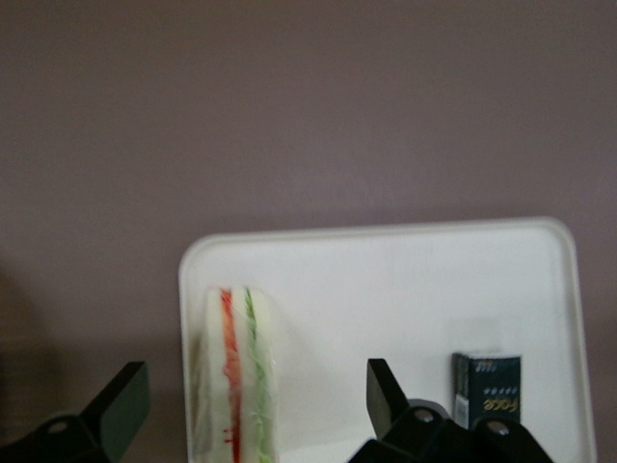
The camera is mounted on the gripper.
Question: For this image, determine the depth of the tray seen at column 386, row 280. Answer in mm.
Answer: It's 348 mm away.

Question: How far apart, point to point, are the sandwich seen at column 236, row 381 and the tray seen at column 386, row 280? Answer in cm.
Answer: Just about 15.8 cm.

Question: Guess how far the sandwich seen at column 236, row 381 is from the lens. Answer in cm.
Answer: Approximately 30.3 cm.

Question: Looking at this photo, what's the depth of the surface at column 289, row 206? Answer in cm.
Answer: Roughly 34.1 cm.

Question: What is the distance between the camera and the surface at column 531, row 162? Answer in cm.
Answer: Roughly 38.0 cm.

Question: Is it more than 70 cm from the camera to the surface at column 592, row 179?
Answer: No.

